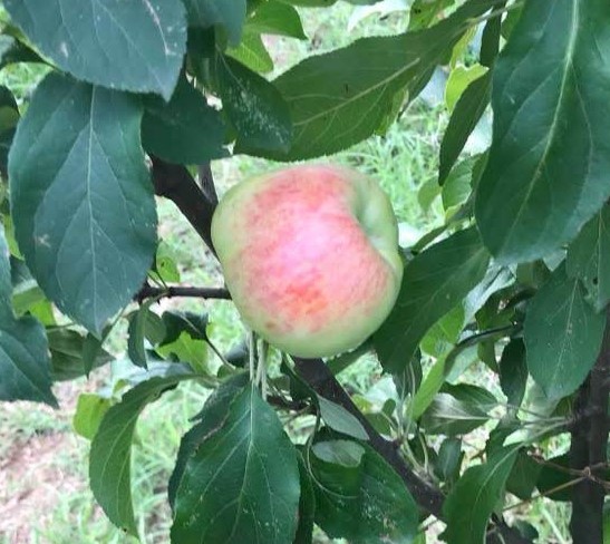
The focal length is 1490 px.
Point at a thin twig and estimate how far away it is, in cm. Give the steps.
Pixel: (182, 292)
Opposite edges: (138, 292), (230, 293)
Span in the image = √((230 − 138)² + (293 − 292)²) = 92 px
Physical span ≈ 4.1 cm
Distance from the camera = focal length × physical span / span in the image = 1490 × 4.1 / 92 = 66.4 cm
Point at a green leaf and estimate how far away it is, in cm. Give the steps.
Pixel: (83, 198)
Opposite edges: (69, 78), (96, 330)
Span in the image = √((96 − 69)² + (330 − 78)²) = 253 px
Physical span ≈ 8.6 cm
Distance from the camera = focal length × physical span / span in the image = 1490 × 8.6 / 253 = 50.6 cm
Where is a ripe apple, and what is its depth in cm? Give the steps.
Pixel: (310, 256)
Opposite edges: (254, 178), (366, 337)
Span in the image = √((366 − 254)² + (337 − 178)²) = 194 px
Physical span ≈ 7.4 cm
Distance from the camera = focal length × physical span / span in the image = 1490 × 7.4 / 194 = 56.8 cm
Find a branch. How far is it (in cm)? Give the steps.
Pixel: (184, 196)
Opposite edges: (154, 156), (214, 253)
Span in the image = √((214 − 154)² + (253 − 156)²) = 114 px
Physical span ≈ 4.6 cm
Distance from the camera = focal length × physical span / span in the image = 1490 × 4.6 / 114 = 60.1 cm
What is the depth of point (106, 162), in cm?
50.6
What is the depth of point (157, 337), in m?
0.743
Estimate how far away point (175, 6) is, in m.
0.481
